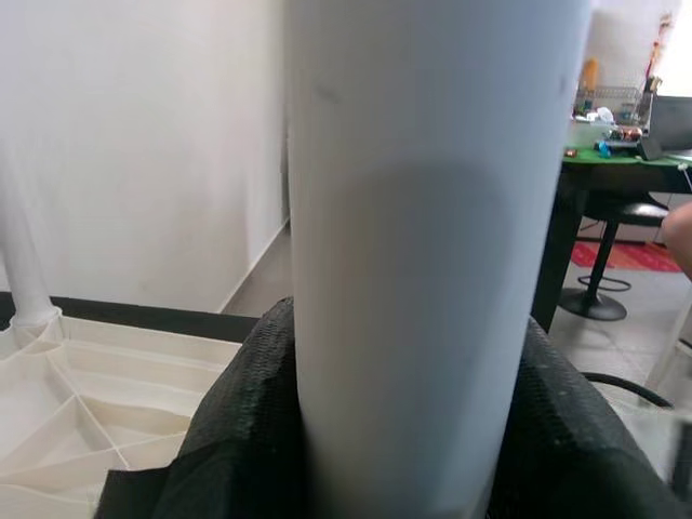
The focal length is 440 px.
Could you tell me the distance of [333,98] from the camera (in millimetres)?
52

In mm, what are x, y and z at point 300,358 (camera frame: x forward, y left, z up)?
(61, 7, -14)

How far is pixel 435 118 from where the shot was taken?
0.162 ft

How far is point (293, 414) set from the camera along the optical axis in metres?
0.06

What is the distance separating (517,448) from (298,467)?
30mm

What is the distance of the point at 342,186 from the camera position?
0.06 metres

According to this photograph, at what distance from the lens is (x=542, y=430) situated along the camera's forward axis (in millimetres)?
57

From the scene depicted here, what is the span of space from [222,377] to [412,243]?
35 millimetres

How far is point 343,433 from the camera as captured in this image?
0.06 meters

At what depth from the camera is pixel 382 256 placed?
0.06m

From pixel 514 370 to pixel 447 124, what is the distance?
0.03m

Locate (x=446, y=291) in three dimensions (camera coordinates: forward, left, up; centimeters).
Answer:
(5.5, -1.2, -0.4)

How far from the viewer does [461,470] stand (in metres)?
0.06

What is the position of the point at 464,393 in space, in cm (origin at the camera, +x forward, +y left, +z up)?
(5.4, -1.4, -1.6)

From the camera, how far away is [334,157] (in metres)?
0.05
